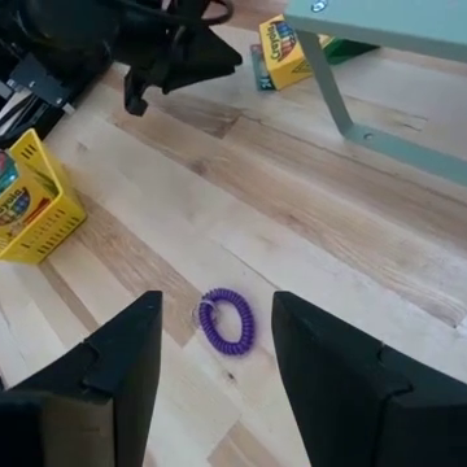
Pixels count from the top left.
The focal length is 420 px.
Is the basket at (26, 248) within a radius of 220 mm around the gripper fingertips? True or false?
False
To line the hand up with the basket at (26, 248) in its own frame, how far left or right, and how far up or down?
Left by 183 mm, then down by 125 mm
